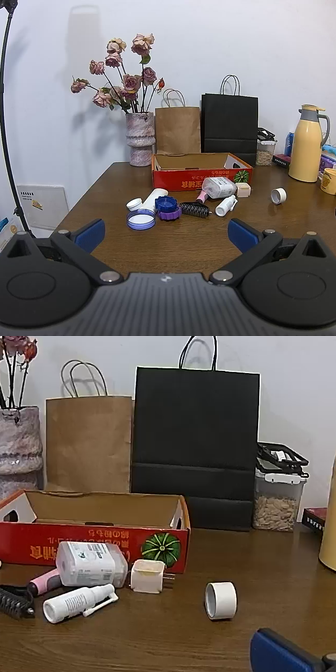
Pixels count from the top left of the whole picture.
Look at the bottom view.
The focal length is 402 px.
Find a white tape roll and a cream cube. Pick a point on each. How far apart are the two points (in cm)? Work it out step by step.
White tape roll: at (220, 601), depth: about 45.4 cm
Cream cube: at (148, 575), depth: about 53.6 cm
Difference in the image plane: about 8.4 cm
Depth difference = 53.6 - 45.4 = 8.2 cm
Straight-line distance = sqrt(difference in the image plane^2 + depth difference^2) = sqrt(8.4^2 + 8.2^2) = 11.7 cm
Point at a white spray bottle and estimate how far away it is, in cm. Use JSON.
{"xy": [78, 603], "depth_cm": 47.2}
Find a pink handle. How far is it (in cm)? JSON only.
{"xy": [9, 600], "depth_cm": 46.9}
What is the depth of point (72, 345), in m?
0.87
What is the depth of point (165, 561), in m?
0.60
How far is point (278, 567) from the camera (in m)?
0.63
